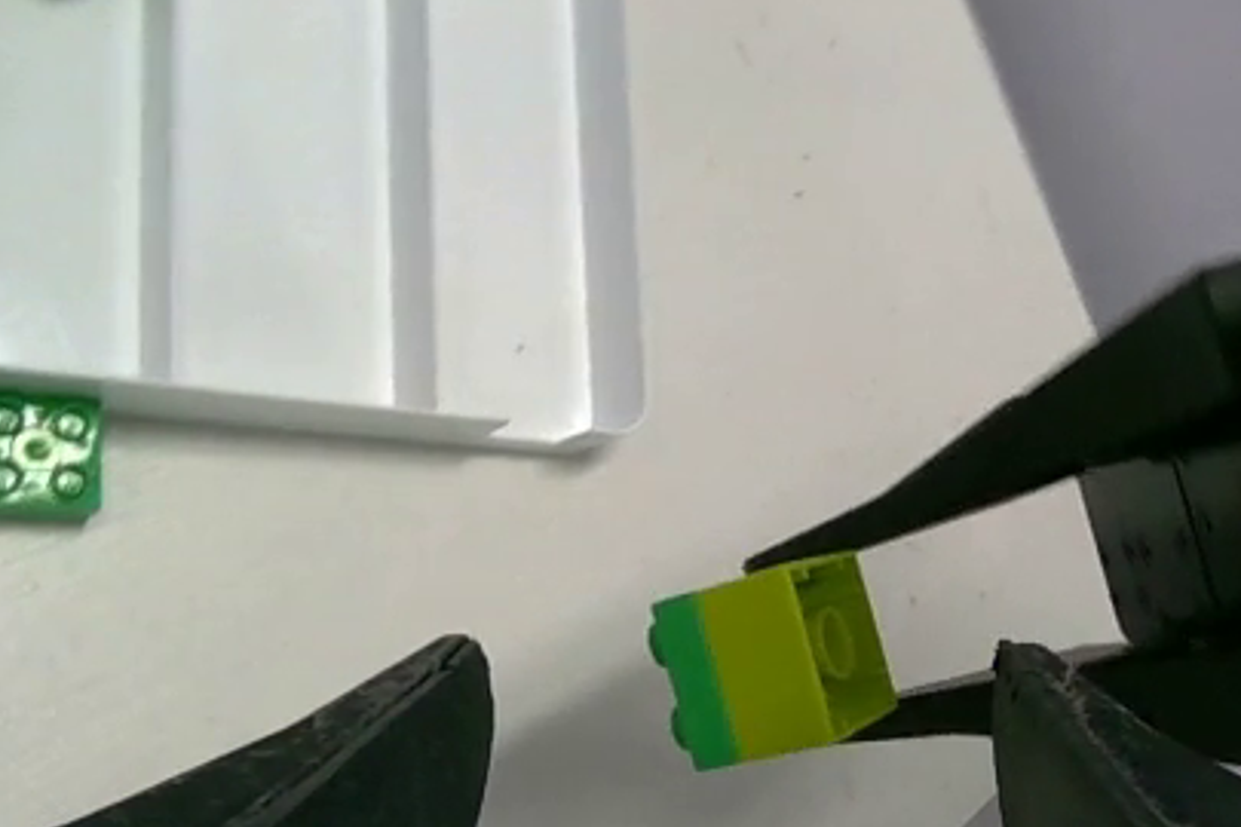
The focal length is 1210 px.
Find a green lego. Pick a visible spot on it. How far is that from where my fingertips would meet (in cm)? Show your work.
Where the fingertips would meet: pixel (736, 668), depth ~ 14.9 cm
Green lego: pixel (29, 467), depth ~ 32.0 cm
Ahead = object depth - fingertip depth = 32.0 - 14.9 = 17.1 cm
Right of the fingertips ~ -19.6 cm
Down from the fingertips ~ -3.4 cm
Distance = sqrt(ahead**2 + right**2 + down**2) = sqrt(17.1**2 + (-19.6)**2 + (-3.4)**2) = 26.2 cm
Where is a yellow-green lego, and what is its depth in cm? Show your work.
Pixel: (779, 675)
Opposite edges: (750, 577), (795, 752)
Size in the image = sqrt((795 - 750)**2 + (752 - 577)**2) = 181 px
Actual size ~ 3.1 cm
Distance from the camera = focal length * actual size / size in the image = 1210 * 3.1 / 181 = 20.7 cm
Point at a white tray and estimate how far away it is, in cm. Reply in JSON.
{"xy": [283, 169], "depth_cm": 39.4}
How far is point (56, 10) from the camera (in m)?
0.353
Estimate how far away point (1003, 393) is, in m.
0.638
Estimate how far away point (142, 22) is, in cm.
36.9
